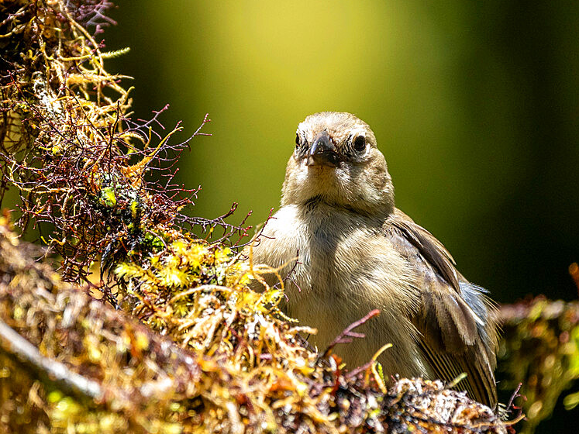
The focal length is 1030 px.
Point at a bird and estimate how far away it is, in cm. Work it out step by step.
Location: (373, 265)
Edge pixels: (289, 158), (491, 407)
Size in pixels = √((491 − 289)² + (407 − 158)²) = 321 px
Actual size ≈ 7.0 cm
Distance = focal length × actual size / size in pixels = 1030 × 7.0 / 321 = 22.5 cm
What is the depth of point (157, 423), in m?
0.14
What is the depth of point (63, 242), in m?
0.18
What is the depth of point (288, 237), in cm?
22.3
